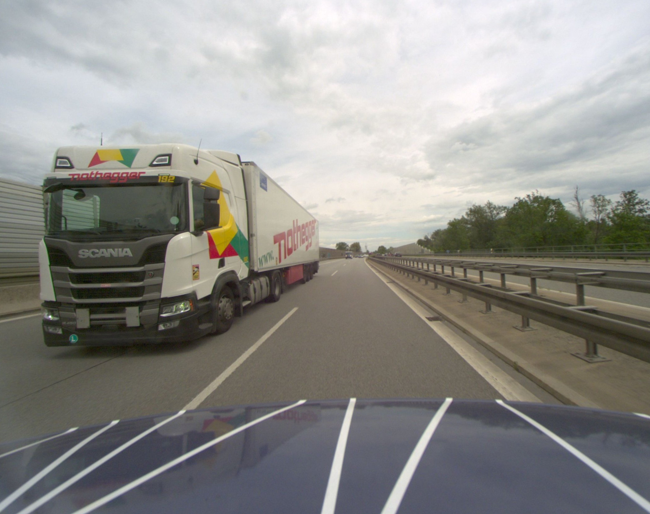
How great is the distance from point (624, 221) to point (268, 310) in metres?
76.1

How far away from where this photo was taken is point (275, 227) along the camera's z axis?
950cm

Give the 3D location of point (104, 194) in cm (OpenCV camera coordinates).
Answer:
(-342, -97, 484)

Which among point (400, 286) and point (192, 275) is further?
point (400, 286)

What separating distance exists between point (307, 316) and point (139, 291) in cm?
396

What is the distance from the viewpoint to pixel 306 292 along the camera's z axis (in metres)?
12.4

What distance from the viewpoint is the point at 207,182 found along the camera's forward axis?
558cm

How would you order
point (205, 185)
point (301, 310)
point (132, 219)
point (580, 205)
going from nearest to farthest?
1. point (205, 185)
2. point (132, 219)
3. point (301, 310)
4. point (580, 205)

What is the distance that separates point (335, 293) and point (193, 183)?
25.0 feet

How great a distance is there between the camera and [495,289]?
27.1 feet

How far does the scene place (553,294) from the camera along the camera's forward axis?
7345mm

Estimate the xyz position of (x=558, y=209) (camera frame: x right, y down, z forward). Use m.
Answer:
(43.96, -8.84, 49.12)

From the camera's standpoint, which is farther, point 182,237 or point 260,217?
point 260,217

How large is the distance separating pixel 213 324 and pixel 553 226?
6246cm

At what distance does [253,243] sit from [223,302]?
2.03 m

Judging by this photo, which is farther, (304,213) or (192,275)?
(304,213)

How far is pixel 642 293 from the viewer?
3815mm

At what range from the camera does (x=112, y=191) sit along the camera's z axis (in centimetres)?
490

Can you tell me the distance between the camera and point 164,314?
4.82 m

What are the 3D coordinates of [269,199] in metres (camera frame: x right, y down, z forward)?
(-1.66, -1.77, 8.96)

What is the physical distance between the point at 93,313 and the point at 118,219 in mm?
2229

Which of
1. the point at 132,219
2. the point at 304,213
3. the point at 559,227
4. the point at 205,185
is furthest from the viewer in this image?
the point at 559,227

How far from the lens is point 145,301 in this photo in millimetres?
4727
